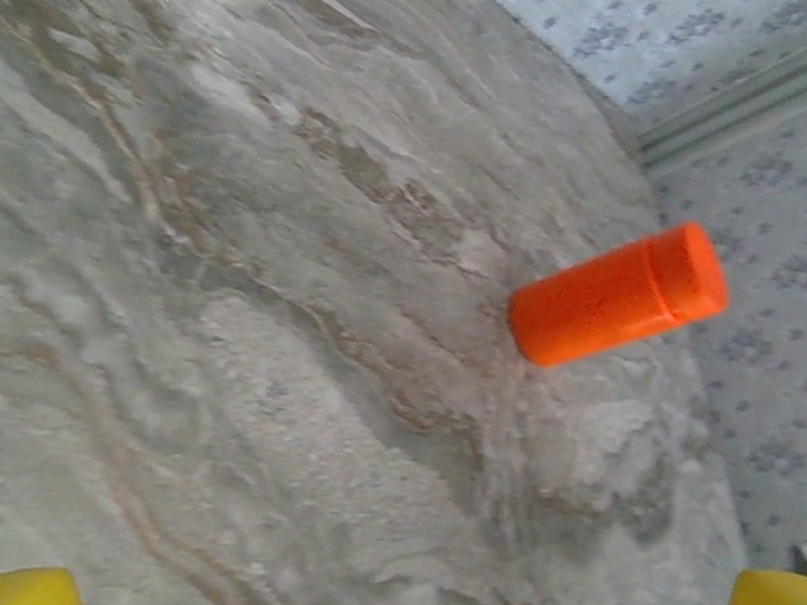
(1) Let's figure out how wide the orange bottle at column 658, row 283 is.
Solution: 5.0 cm
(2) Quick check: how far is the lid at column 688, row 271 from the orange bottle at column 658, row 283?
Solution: 1.5 cm
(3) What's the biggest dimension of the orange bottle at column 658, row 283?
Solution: 11.7 cm
